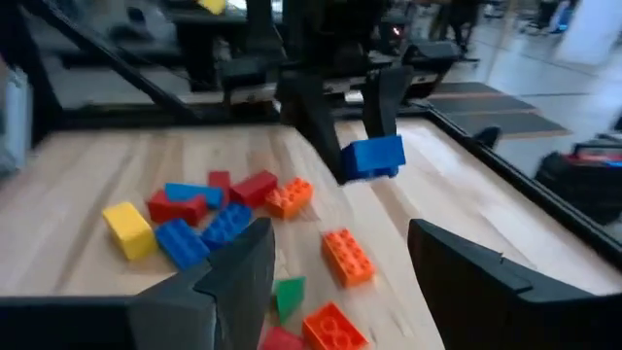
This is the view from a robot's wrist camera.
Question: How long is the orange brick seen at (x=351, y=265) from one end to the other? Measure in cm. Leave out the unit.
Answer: 6.4

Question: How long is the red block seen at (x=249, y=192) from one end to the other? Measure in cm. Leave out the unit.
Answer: 6.0

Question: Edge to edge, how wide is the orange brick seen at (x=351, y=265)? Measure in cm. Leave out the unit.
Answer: 3.8

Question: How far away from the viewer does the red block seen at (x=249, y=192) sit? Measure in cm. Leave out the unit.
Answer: 39.0

